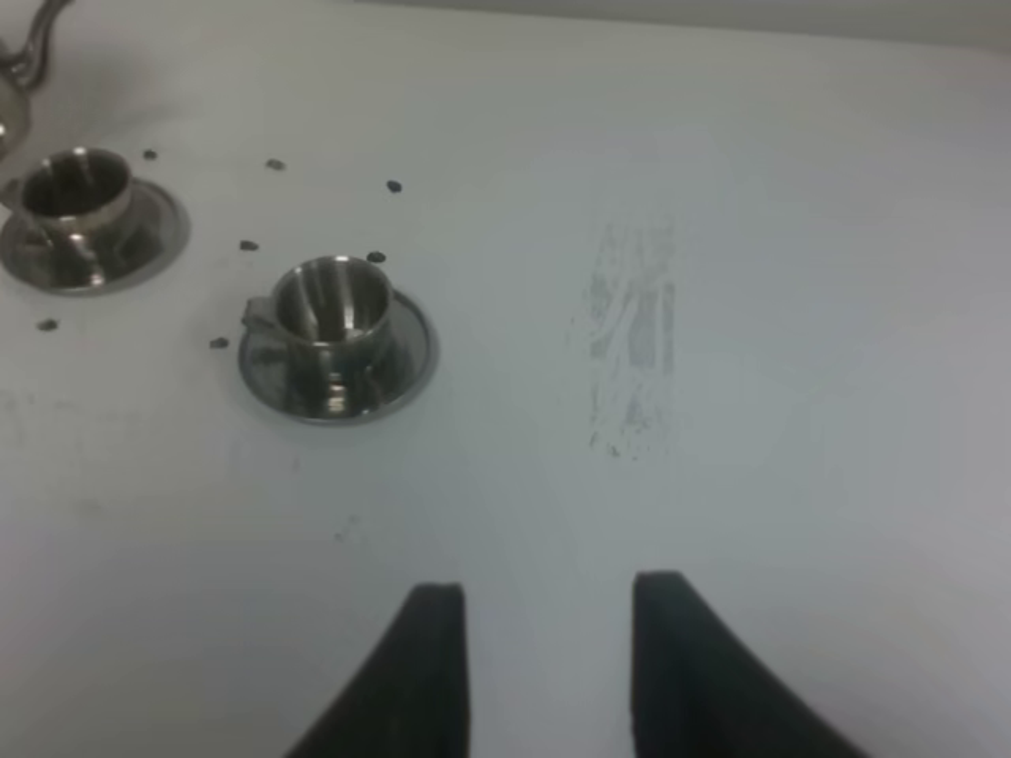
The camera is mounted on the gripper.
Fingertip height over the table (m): 0.25
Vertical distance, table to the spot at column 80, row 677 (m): 0.00
